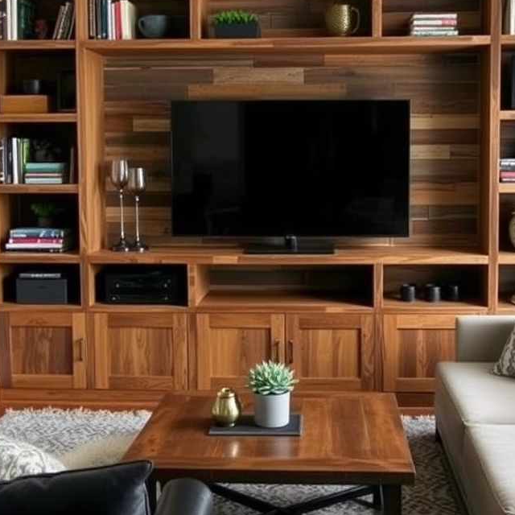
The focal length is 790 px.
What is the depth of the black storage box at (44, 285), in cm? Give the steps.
Endpoints: (14, 287), (68, 288)
True size ≈ 30.0 cm
Apparent size = √((68 - 14)² + (288 - 287)²) = 54 px
Depth = focal length · true size / apparent size = 790 · 30.0 / 54 = 438.9 cm
